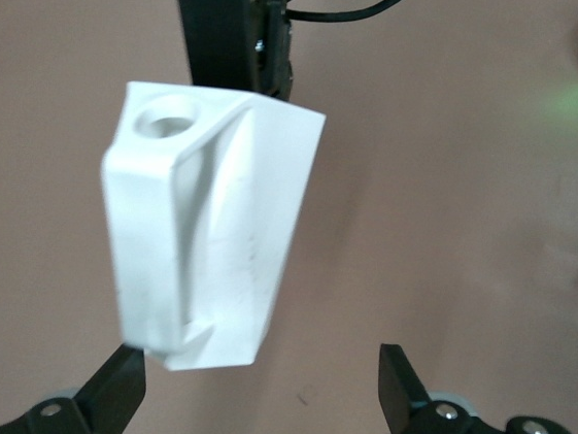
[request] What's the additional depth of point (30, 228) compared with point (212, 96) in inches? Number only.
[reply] 13.6
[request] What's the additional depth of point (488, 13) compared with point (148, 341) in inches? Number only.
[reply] 17.8
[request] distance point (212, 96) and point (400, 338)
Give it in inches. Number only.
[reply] 19.5
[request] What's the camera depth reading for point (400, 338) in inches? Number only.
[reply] 21.9
